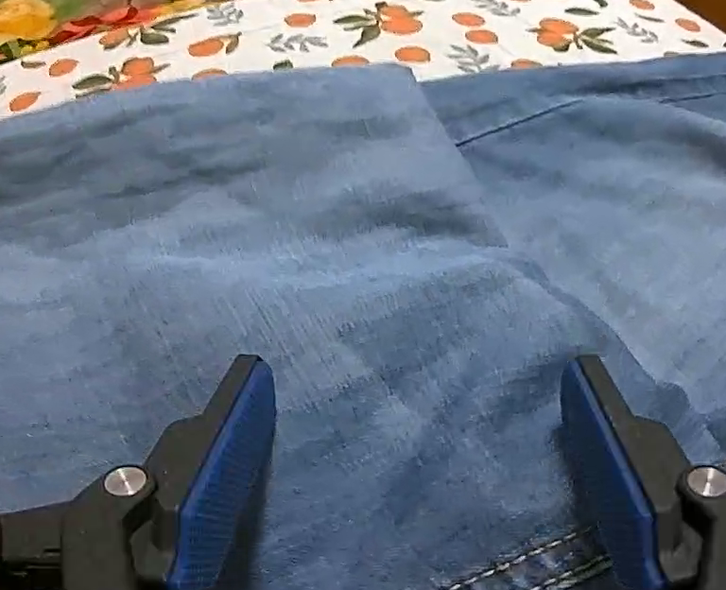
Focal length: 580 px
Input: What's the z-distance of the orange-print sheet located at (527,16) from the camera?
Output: 33.6cm.
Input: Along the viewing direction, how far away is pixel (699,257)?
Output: 19.5cm.
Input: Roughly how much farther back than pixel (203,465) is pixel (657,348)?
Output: 8.5cm.
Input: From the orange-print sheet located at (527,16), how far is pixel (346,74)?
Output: 19.9cm.
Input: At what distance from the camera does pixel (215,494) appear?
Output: 8.4cm.
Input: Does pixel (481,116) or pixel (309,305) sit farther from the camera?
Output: Pixel (481,116).
